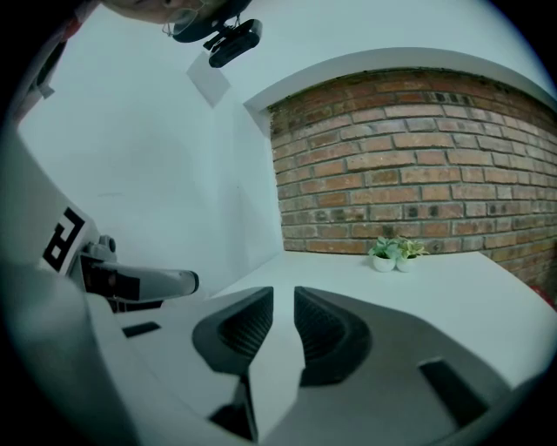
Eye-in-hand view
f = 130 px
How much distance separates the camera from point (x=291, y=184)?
about 54.1 centimeters
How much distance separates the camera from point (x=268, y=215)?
about 54.2 centimeters
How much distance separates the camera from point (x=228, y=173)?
about 43.4 centimeters
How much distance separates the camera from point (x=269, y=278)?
about 38.0 centimeters
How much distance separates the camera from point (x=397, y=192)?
about 34.2 centimeters
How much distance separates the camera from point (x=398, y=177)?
about 33.3 centimeters
